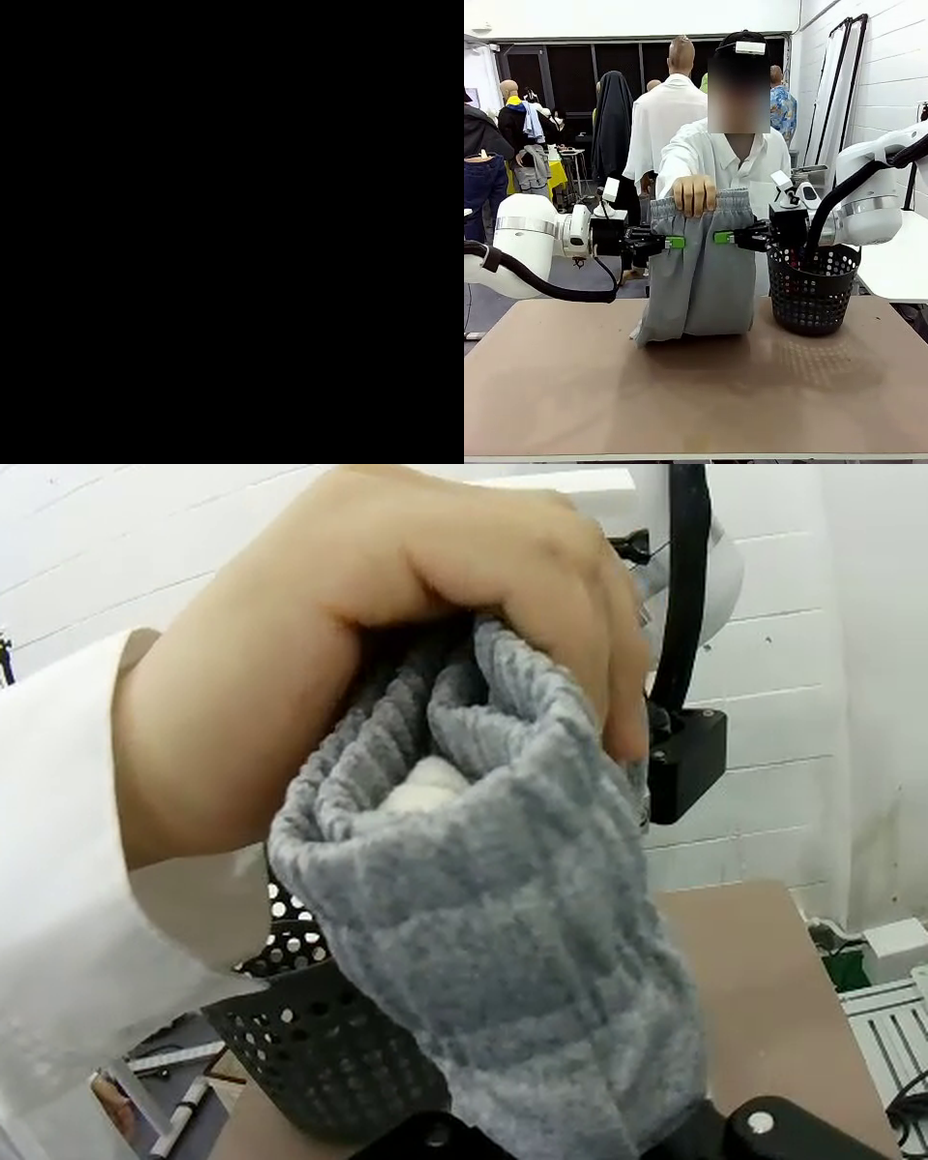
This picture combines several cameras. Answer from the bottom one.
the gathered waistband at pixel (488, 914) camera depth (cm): 8
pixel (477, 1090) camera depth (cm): 9
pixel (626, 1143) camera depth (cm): 9
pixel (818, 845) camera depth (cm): 167
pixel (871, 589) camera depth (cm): 140
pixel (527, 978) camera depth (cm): 8
